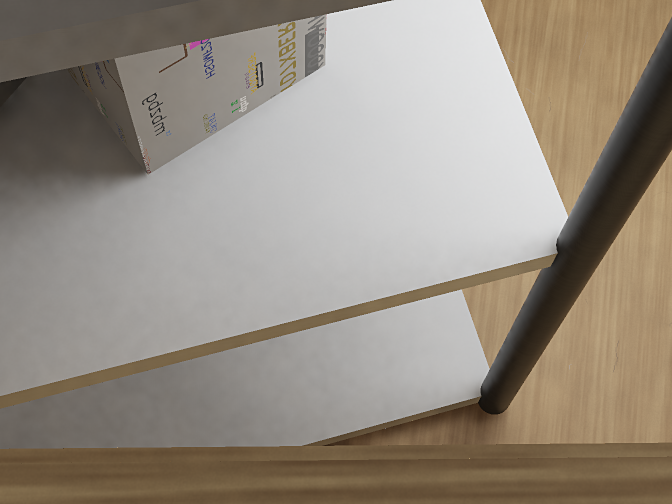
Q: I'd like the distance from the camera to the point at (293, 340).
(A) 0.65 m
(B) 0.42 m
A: (A)
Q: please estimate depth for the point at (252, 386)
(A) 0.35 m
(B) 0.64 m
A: (B)
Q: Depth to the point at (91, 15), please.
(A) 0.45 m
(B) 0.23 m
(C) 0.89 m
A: (B)
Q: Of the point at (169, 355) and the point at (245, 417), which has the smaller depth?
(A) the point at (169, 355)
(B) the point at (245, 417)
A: (A)
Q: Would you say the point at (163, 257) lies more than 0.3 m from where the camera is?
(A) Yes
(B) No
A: (A)
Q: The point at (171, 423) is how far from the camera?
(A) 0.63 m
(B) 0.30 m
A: (A)
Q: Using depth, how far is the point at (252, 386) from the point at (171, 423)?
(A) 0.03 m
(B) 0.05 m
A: (B)
